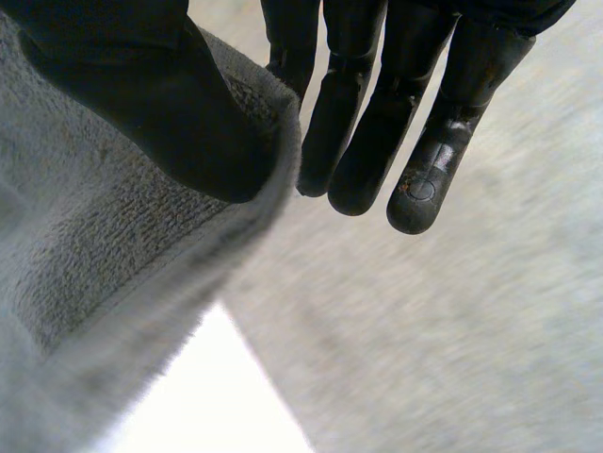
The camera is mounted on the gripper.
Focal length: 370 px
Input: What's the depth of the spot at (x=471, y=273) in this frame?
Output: Approximately 64.3 centimeters.
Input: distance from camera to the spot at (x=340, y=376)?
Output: Approximately 72.3 centimeters.
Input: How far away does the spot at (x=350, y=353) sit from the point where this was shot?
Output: Maybe 71.6 centimeters.
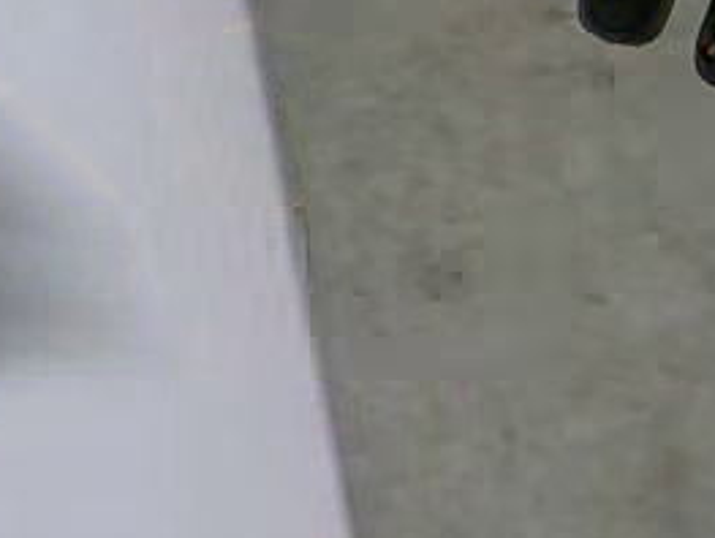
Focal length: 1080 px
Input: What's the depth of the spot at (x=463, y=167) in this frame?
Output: Approximately 54.0 centimeters.
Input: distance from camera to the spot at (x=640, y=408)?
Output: Approximately 51.2 centimeters.
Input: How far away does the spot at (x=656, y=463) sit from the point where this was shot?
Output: Maybe 50.8 centimeters.
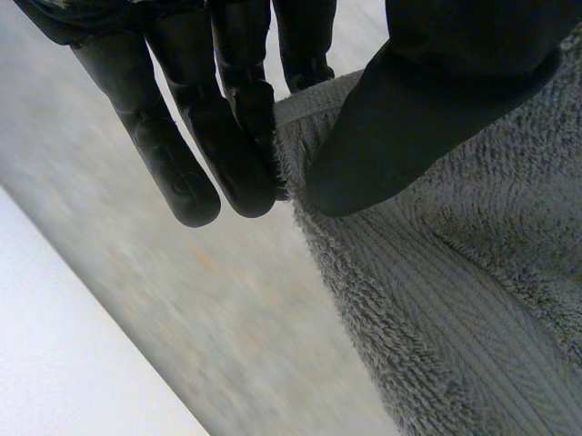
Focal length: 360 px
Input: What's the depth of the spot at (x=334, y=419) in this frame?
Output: Approximately 68.5 centimeters.
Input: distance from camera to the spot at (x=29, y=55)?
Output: Approximately 85.9 centimeters.
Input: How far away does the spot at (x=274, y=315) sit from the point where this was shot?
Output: Maybe 72.9 centimeters.
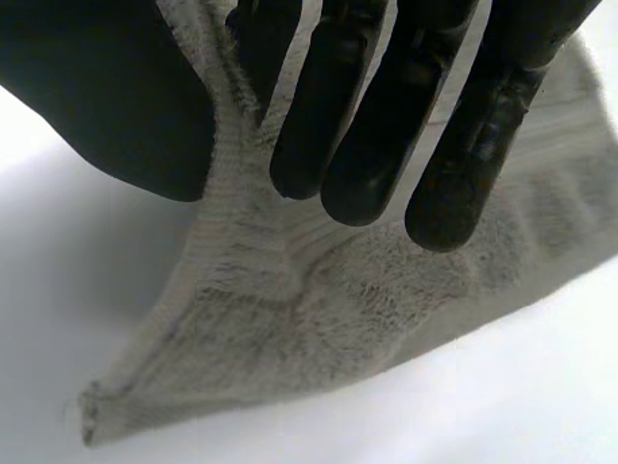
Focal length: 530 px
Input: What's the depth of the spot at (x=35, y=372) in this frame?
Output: Approximately 20.7 centimeters.
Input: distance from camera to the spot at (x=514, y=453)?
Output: Approximately 30.3 centimeters.
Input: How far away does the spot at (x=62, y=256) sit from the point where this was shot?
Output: Maybe 21.8 centimeters.
